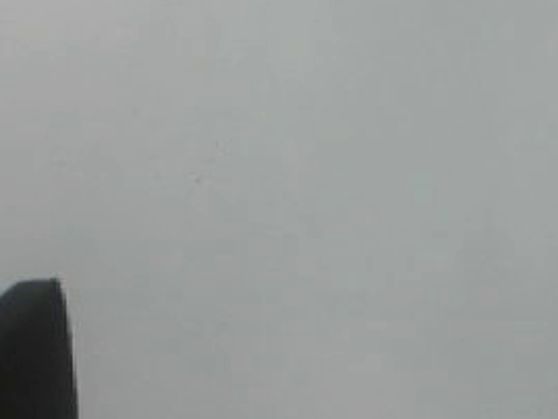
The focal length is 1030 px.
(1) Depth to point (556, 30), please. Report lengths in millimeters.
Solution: The camera is 494 millimeters from point (556, 30).
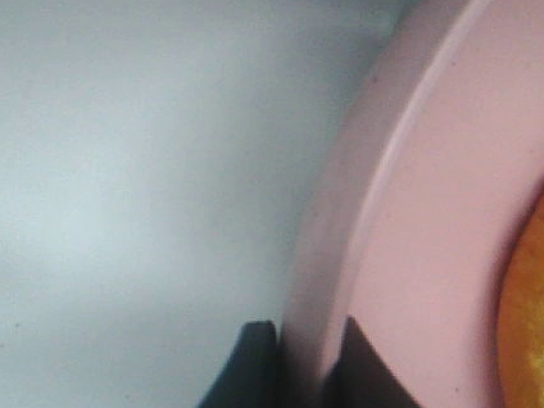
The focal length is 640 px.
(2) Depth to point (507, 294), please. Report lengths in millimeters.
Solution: The camera is 141 millimeters from point (507, 294).
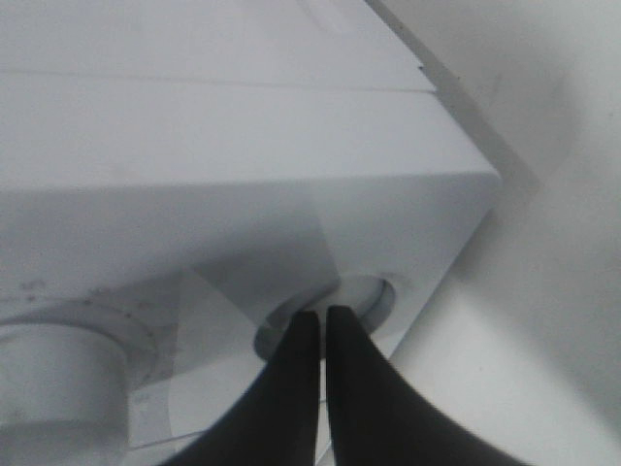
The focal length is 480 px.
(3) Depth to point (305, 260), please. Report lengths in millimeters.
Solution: The camera is 94 millimeters from point (305, 260).
